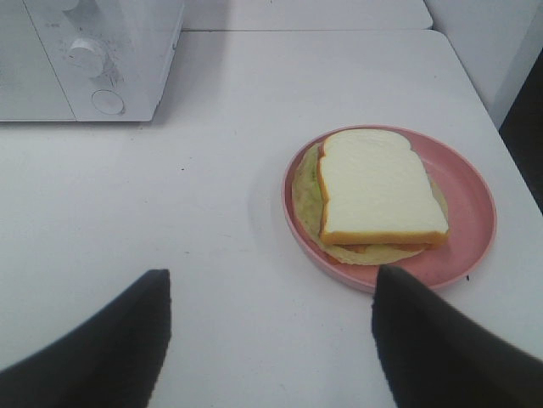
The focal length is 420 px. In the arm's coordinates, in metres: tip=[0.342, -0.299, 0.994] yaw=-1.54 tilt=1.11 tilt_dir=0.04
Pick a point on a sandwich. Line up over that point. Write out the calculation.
Sandwich: pixel (377, 191)
Going straight down, the gripper lands: below the picture
Gap right in the picture ≈ 0.103 m
Gap up in the picture ≈ 0.210 m
Picture right, in the arm's axes = (cos(yaw), sin(yaw)) = (cos(-1.54), sin(-1.54)) = (0.031, -1.000)
Picture up, in the arm's axes = (-sin(yaw), cos(yaw)) = (1.000, 0.031)
Move = gap right × picture right + gap up × picture up = 0.103 × (0.031, -1.000) + 0.210 × (1.000, 0.031) = (0.213, -0.096) m
New position = tip + move = (0.342, -0.299) + (0.213, -0.096) = (0.555, -0.395) m
Length of the move = √(0.213² + (-0.096)²) = 0.234 m
Lined up already (within 0.02 m)? 0.234 ≥ 0.02, so no
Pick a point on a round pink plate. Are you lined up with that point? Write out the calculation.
Round pink plate: pixel (472, 209)
Going straight down, the gripper lands: below the picture
Gap right in the picture ≈ 0.208 m
Gap up in the picture ≈ 0.220 m
Picture right, in the arm's axes = (cos(yaw), sin(yaw)) = (cos(-1.54), sin(-1.54)) = (0.031, -1.000)
Picture up, in the arm's axes = (-sin(yaw), cos(yaw)) = (1.000, 0.031)
Move = gap right × picture right + gap up × picture up = 0.208 × (0.031, -1.000) + 0.220 × (1.000, 0.031) = (0.226, -0.201) m
New position = tip + move = (0.342, -0.299) + (0.226, -0.201) = (0.568, -0.500) m
Length of the move = √(0.226² + (-0.201)²) = 0.302 m
Lined up (within 0.02 m)? 0.302 ≥ 0.02, so no
